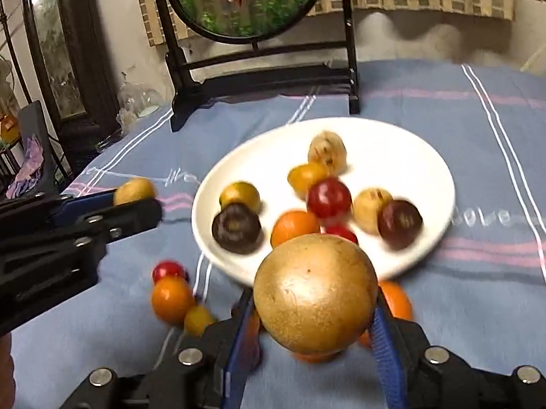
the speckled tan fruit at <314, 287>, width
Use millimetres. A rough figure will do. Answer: 42 millimetres
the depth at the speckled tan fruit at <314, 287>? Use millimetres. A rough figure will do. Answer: 97 millimetres
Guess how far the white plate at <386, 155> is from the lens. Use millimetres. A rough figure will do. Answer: 355 millimetres
